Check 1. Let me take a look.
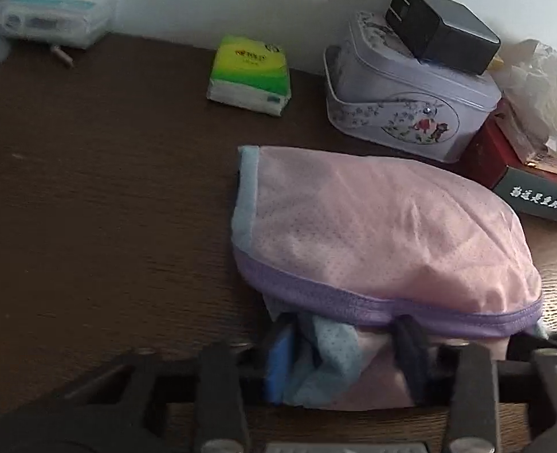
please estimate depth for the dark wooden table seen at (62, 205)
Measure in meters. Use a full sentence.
The camera sees the dark wooden table seen at (62, 205) at a depth of 0.182 meters.
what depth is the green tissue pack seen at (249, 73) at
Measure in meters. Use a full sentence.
The picture puts the green tissue pack seen at (249, 73) at a depth of 0.257 meters.
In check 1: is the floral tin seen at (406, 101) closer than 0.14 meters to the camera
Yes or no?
No.
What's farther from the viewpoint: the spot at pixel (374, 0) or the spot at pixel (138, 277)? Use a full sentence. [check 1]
Between the spot at pixel (374, 0) and the spot at pixel (138, 277), the more distant from the lens is the spot at pixel (374, 0).
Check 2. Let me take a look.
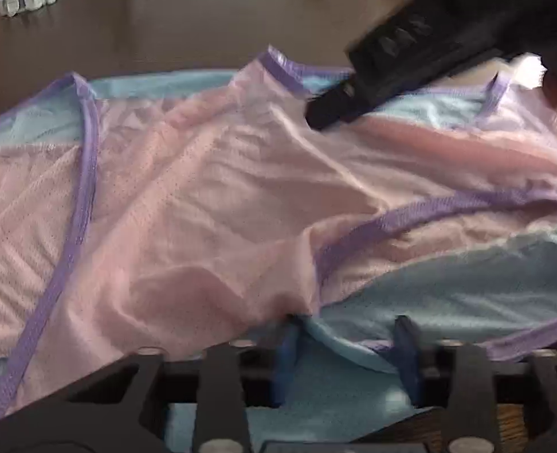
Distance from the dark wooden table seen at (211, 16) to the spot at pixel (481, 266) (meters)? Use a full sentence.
The distance of the spot at pixel (481, 266) from the dark wooden table seen at (211, 16) is about 0.373 meters.
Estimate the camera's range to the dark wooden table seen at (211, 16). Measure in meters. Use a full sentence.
Seen from the camera, the dark wooden table seen at (211, 16) lies at a depth of 0.415 meters.
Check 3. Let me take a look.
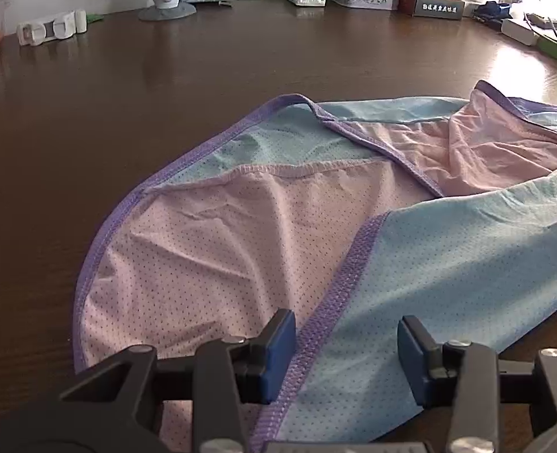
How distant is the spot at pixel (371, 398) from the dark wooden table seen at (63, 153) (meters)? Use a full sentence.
Measured point to point, the dark wooden table seen at (63, 153) and the spot at pixel (371, 398) are 0.254 meters apart.
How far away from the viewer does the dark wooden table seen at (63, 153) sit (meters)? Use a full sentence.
From where the picture was taken, the dark wooden table seen at (63, 153) is about 0.275 meters away.
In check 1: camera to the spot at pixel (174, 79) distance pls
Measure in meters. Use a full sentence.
The picture puts the spot at pixel (174, 79) at a depth of 0.265 meters.
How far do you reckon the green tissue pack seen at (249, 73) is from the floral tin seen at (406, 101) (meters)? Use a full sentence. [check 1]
The distance separating the green tissue pack seen at (249, 73) and the floral tin seen at (406, 101) is roughly 0.100 meters.
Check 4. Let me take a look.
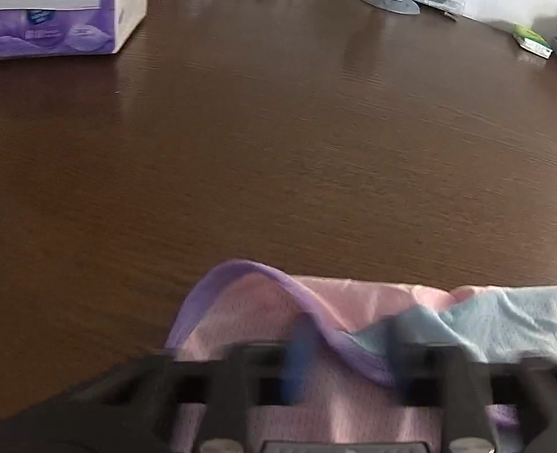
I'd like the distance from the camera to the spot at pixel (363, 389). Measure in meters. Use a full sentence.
Relative to the camera, the spot at pixel (363, 389) sits at a depth of 0.140 meters.
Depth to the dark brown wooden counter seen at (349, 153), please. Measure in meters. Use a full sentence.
Measured from the camera, the dark brown wooden counter seen at (349, 153) is 0.261 meters away.
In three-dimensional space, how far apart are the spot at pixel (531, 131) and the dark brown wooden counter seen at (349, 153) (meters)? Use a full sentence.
The vector from the spot at pixel (531, 131) to the dark brown wooden counter seen at (349, 153) has a length of 0.190 meters.
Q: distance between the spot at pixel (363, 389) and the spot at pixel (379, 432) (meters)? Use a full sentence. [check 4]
A straight line from the spot at pixel (363, 389) to the spot at pixel (379, 432) would be 0.017 meters long.
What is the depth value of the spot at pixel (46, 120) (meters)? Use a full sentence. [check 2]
The range from the camera to the spot at pixel (46, 120) is 0.281 meters.
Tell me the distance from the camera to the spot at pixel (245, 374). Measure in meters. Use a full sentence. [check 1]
The scene depth at the spot at pixel (245, 374) is 0.089 meters.
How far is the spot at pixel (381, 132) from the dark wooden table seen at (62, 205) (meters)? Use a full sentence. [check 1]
The estimated distance from the dark wooden table seen at (62, 205) to the spot at pixel (381, 132) is 0.195 meters.
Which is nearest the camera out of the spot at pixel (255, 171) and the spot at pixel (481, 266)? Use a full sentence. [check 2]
Comparing the spot at pixel (255, 171) and the spot at pixel (481, 266), the smaller distance from the camera belongs to the spot at pixel (481, 266).
